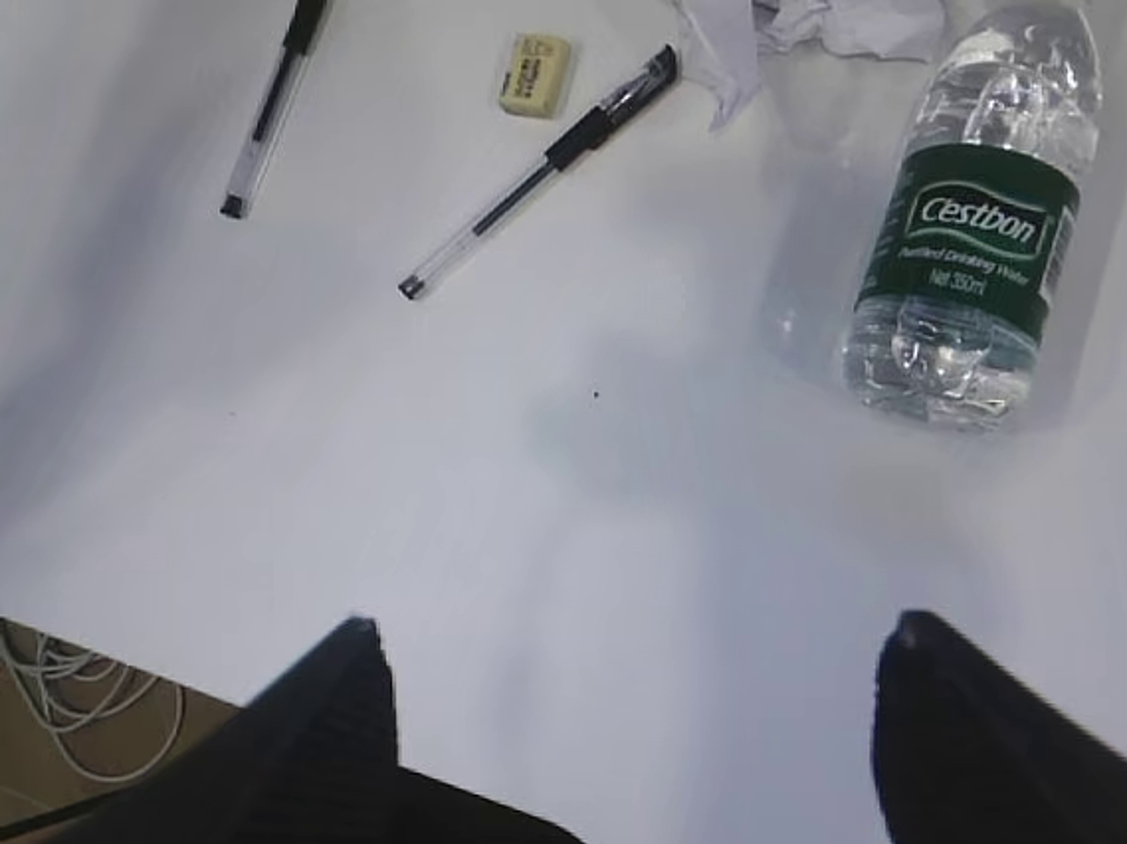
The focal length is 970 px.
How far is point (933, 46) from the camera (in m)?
0.380
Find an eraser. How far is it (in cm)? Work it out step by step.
Position in the image: (533, 72)
Endpoints: (505, 68), (568, 83)
Size in the image = sqrt((568 - 505)^2 + (83 - 68)^2) = 65 px
Actual size ≈ 2.7 cm
Depth = focal length * actual size / size in the image = 970 * 2.7 / 65 = 40.3 cm
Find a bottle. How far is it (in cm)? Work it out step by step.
Position in the image: (971, 218)
Endpoints: (895, 183), (1073, 233)
Size in the image = sqrt((1073 - 895)^2 + (233 - 183)^2) = 185 px
Actual size ≈ 5.9 cm
Depth = focal length * actual size / size in the image = 970 * 5.9 / 185 = 30.9 cm
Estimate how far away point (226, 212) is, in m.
0.438
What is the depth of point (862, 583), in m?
0.348
